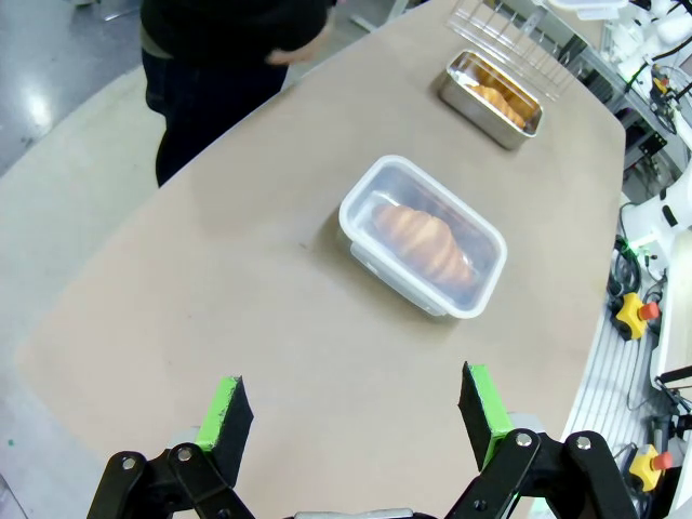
### Roughly where is the golden croissant-like bread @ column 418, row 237 relative to the camera, in centimetres? Use x right, y down, z forward for the axes and give x, y, z.
[8.2, -3.2, 43.8]

